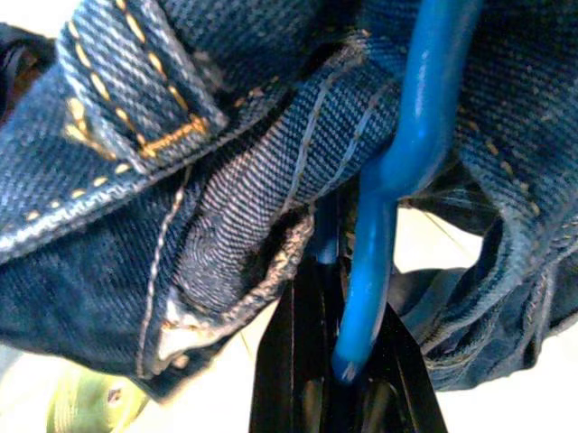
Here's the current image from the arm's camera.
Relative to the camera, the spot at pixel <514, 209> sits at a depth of 2.4 inches.
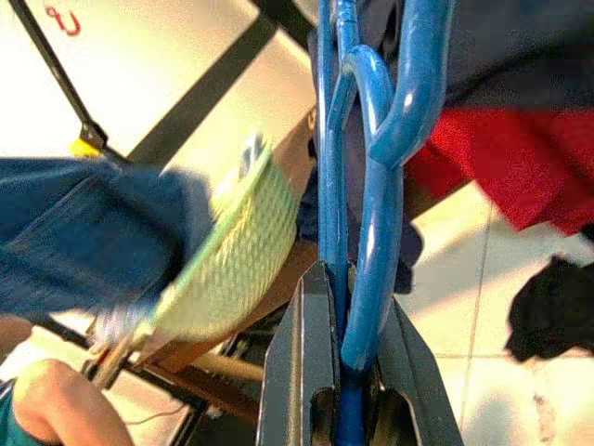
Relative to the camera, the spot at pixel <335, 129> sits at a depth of 4.6 inches.
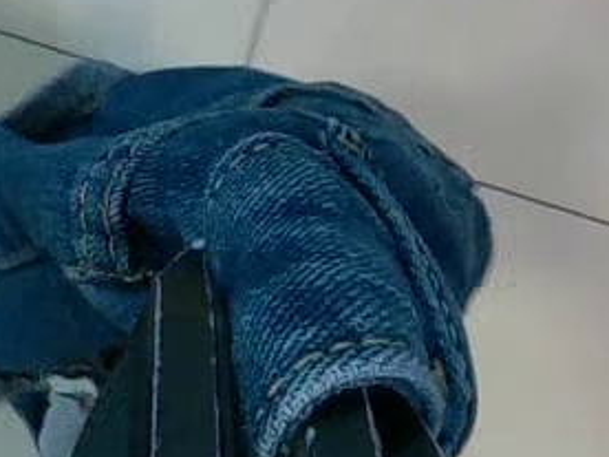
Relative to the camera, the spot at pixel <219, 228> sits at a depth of 3.9 inches.
